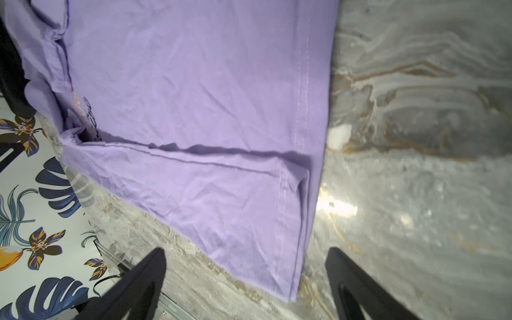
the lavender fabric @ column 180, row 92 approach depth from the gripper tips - 0.13 m
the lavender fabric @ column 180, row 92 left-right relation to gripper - left
